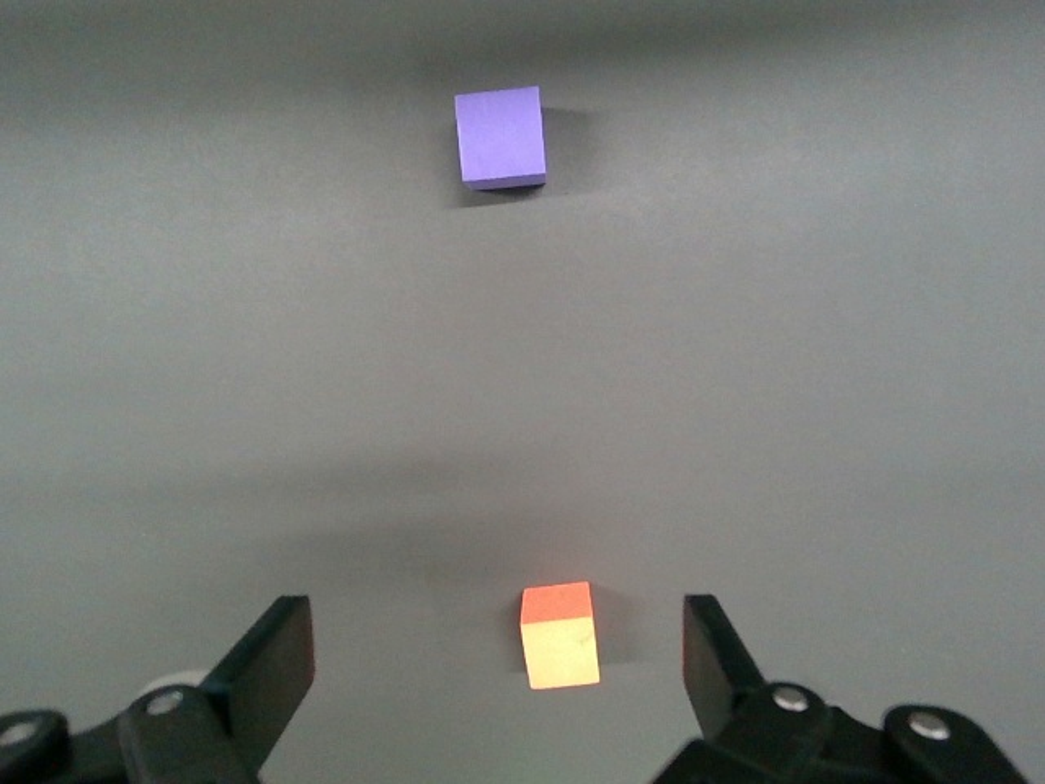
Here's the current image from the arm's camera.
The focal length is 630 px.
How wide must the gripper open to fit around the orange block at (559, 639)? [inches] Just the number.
2.4

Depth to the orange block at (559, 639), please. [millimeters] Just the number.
532

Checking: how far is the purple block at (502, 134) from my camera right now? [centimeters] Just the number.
44.7

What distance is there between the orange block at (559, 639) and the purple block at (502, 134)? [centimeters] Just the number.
40.3

